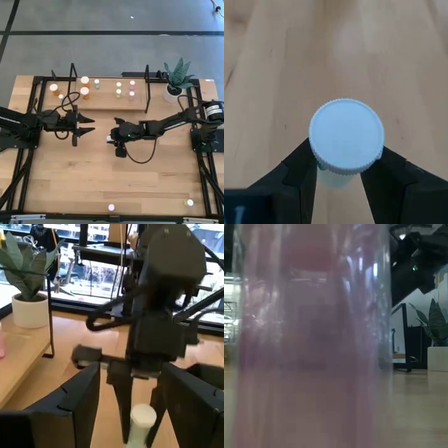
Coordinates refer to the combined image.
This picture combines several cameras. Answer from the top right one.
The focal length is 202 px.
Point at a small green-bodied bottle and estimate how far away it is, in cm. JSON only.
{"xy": [346, 137], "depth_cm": 6.9}
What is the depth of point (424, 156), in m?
0.170
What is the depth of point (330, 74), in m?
0.214
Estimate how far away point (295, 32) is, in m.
0.249
